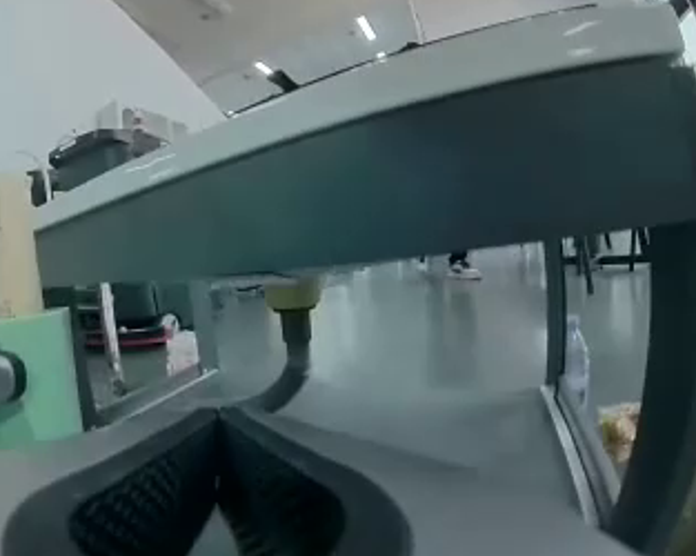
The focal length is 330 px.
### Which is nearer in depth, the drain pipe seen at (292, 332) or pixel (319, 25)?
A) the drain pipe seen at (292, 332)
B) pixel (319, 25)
A

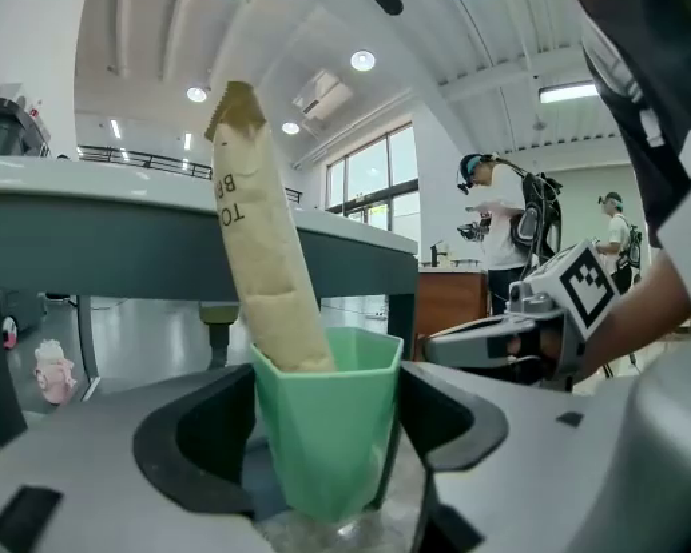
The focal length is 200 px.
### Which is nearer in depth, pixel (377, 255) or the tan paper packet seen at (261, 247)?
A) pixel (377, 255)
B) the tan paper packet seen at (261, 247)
B

